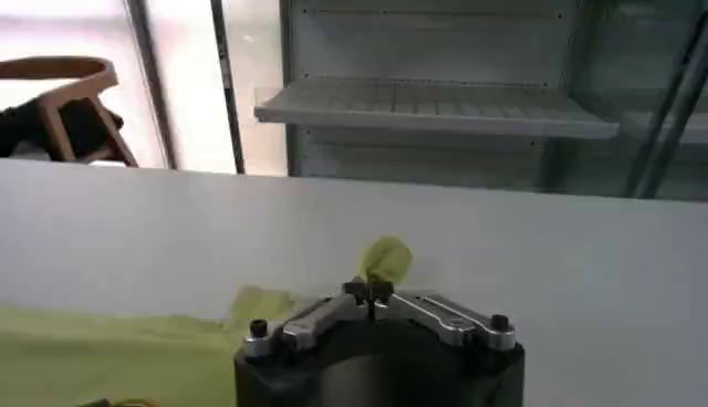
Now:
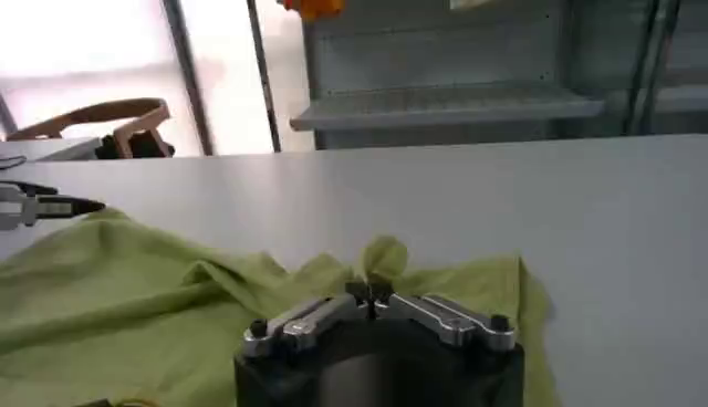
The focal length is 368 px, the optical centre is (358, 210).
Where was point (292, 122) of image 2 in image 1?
[258, 111]
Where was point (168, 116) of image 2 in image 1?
[114, 82]
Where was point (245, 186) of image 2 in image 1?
[156, 241]
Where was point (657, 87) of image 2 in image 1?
[685, 118]
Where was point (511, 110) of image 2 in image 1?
[515, 123]
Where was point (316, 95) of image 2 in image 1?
[291, 78]
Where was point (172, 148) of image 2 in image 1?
[118, 121]
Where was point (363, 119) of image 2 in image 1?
[342, 117]
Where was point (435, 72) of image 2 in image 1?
[428, 65]
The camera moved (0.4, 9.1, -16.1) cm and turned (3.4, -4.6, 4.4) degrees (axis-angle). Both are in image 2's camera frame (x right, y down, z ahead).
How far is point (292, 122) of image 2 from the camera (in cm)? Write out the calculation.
Match in image 1: (258, 111)
Lens distortion: small
Corrected for the turn = (258, 111) rotated by (-3.4, 4.6, -4.4) degrees = (284, 142)
Disparity in y = 142 - 122 = 20 px
Pixels from centre = 142 - 210 = -68 px
Depth = (focal length * move down - pixels from centre * move ahead) / disparity = (368 * 9.1 - (-68) * (-16.1)) / 20 = (3348.8 - 1094.8) / 20 = 2254 / 20 = 112.7 cm
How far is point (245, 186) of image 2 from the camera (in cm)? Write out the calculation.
Match in image 1: (156, 241)
Lens distortion: small
Corrected for the turn = (156, 241) rotated by (-3.4, 4.6, -4.4) degrees = (195, 275)
Disparity in y = 275 - 186 = 89 px
Pixels from centre = 275 - 210 = 65 px
Depth = (focal length * move down - pixels from centre * move ahead) / disparity = (368 * 9.1 - 65 * (-16.1)) / 89 = (3348.8 - (-1046.5)) / 89 = 4395.3 / 89 = 49.4 cm
